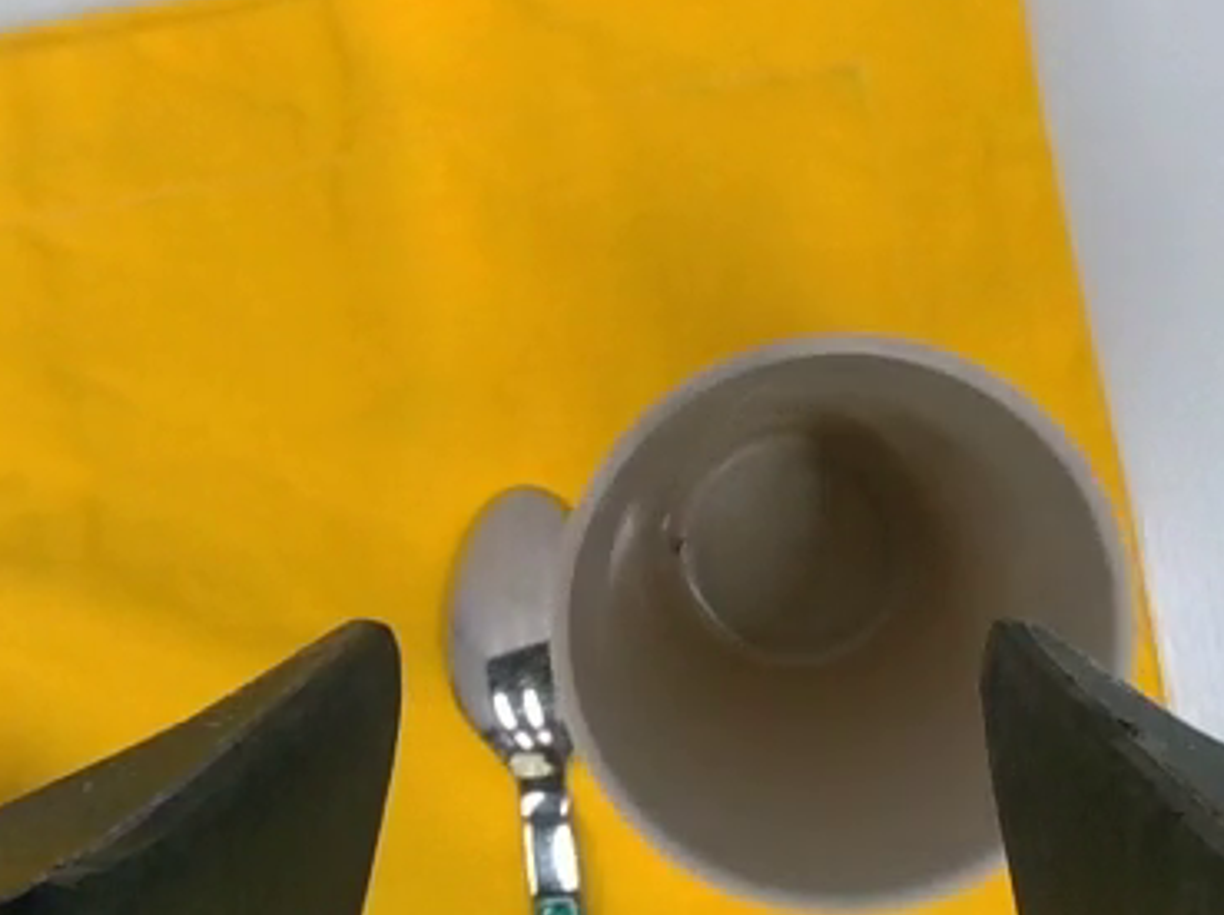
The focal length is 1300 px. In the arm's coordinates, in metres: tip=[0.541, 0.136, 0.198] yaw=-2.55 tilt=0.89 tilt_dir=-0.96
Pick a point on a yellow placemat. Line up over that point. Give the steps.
Yellow placemat: at (111, 356)
Spot straight below the gripper: (705, 565)
Offset right in the image ~ -0.147 m
Offset up in the image ~ 0.049 m
Image right, in the arm's axes = (cos(yaw), sin(yaw)) = (cos(-2.55), sin(-2.55)) = (-0.830, -0.558)
Image up, in the arm's axes = (-sin(yaw), cos(yaw)) = (0.558, -0.830)
Move = offset right * image right + offset up * image up = -0.147 * (-0.830, -0.558) + 0.049 * (0.558, -0.830) = (0.149, 0.041) m
Target = tip + move = (0.541, 0.136) + (0.149, 0.041) = (0.690, 0.177) m
Distance to move = sqrt(0.149**2 + 0.041**2) = 0.155 m
Already lined up (within 0.02 m)? 0.155 >= 0.02, so no
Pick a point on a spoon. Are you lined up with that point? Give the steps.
Spoon: at (509, 555)
Spot straight below the gripper: (705, 565)
Offset right in the image ~ -0.048 m
Offset up in the image ~ 0.002 m
Image right, in the arm's axes = (cos(yaw), sin(yaw)) = (cos(-2.55), sin(-2.55)) = (-0.830, -0.558)
Image up, in the arm's axes = (-sin(yaw), cos(yaw)) = (0.558, -0.830)
Move = offset right * image right + offset up * image up = -0.048 * (-0.830, -0.558) + 0.002 * (0.558, -0.830) = (0.041, 0.025) m
Target = tip + move = (0.541, 0.136) + (0.041, 0.025) = (0.582, 0.161) m
Distance to move = sqrt(0.041**2 + 0.025**2) = 0.048 m
Lined up (within 0.02 m)? 0.048 >= 0.02, so no
